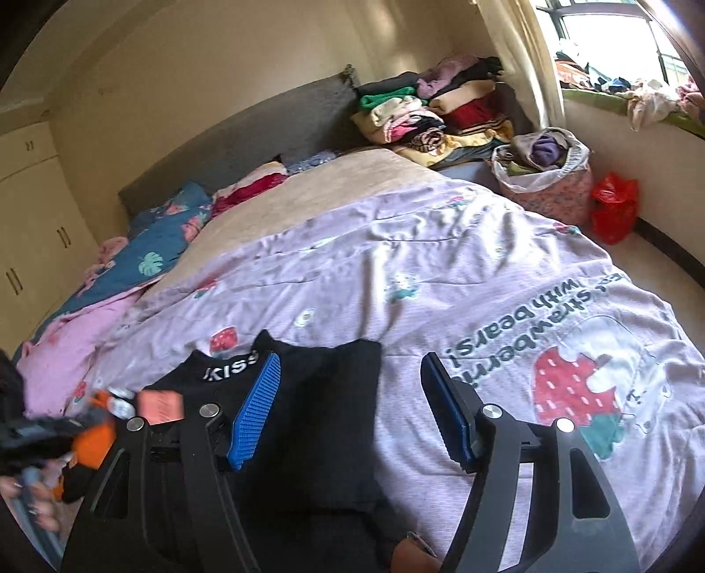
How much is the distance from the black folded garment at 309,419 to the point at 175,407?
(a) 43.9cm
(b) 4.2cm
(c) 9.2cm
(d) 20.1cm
d
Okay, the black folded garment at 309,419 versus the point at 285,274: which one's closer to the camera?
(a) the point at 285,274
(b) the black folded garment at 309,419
b
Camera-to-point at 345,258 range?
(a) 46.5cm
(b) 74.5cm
a
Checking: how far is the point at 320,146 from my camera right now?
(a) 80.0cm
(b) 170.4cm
b
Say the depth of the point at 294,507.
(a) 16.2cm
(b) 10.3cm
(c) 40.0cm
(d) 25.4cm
a
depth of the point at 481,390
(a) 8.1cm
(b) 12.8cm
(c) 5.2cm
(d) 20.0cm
d
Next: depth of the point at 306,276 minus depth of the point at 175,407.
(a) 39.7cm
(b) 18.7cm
b
